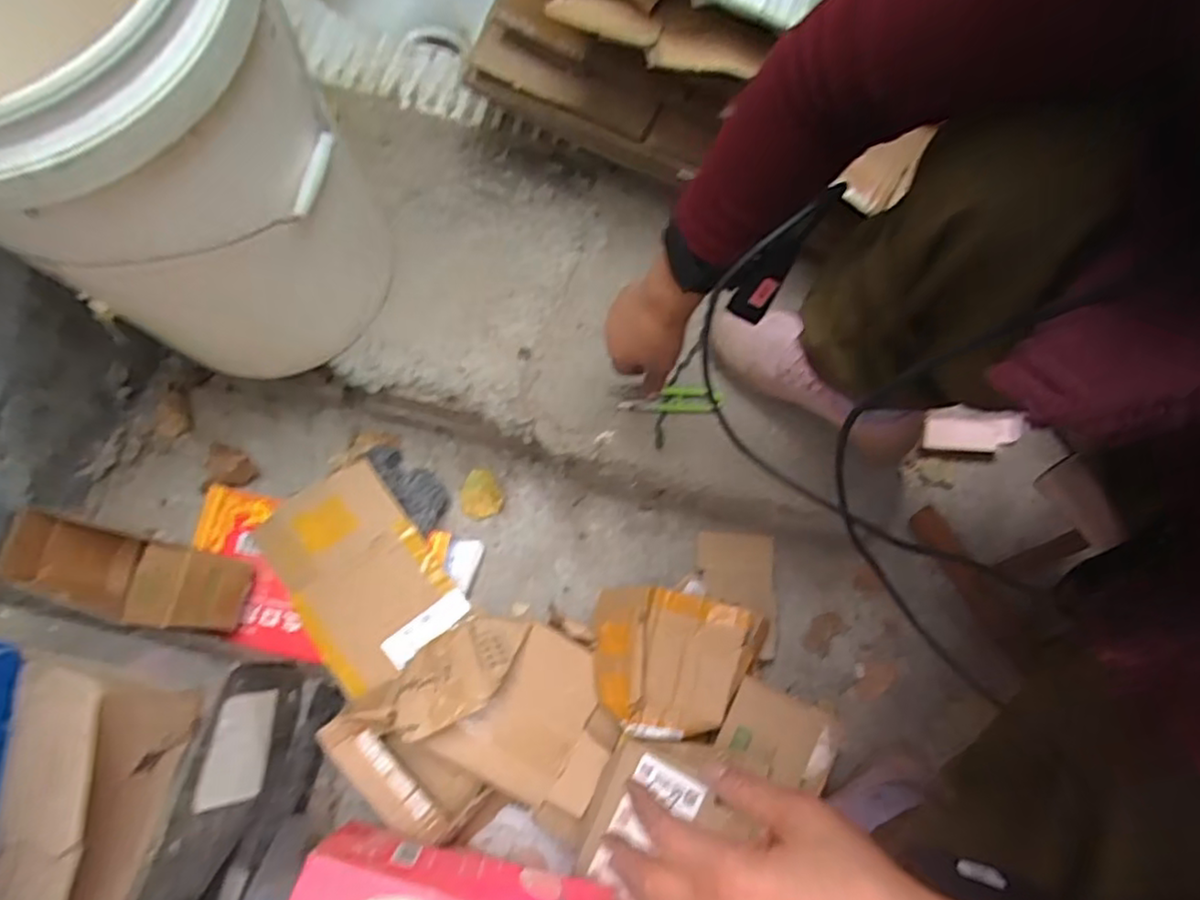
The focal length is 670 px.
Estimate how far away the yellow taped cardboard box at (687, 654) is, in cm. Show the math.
Opposite edges: (592, 652), (759, 652)
Physical size ≈ 17.9 cm
Size in pixels = 759 − 592 = 167 px
Depth = focal length × physical size / size in pixels = 670 × 17.9 / 167 = 71.8 cm
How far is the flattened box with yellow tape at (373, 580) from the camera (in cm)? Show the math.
Opposite edges: (286, 499), (394, 679)
Physical size ≈ 23.8 cm
Size in pixels = √((394 − 286)² + (679 − 499)²) = 210 px
Depth = focal length × physical size / size in pixels = 670 × 23.8 / 210 = 75.9 cm
